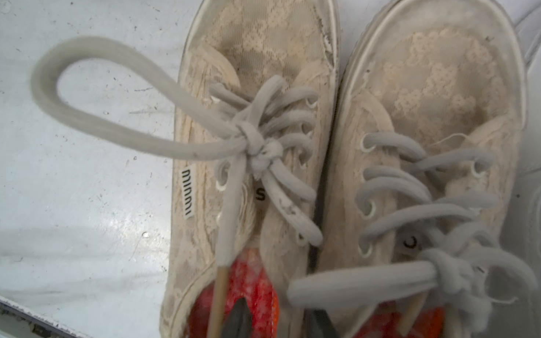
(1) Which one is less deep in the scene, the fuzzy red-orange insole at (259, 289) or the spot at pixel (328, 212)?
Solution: The fuzzy red-orange insole at (259, 289), it seems.
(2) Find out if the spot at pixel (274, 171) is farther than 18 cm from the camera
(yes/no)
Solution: no
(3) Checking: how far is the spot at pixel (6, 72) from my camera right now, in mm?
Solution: 180 mm from the camera.
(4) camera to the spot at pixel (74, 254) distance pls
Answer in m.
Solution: About 0.175 m from the camera.
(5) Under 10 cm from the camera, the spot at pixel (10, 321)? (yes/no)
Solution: no
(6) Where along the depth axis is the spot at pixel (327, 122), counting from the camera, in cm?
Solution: That's 12.4 cm.
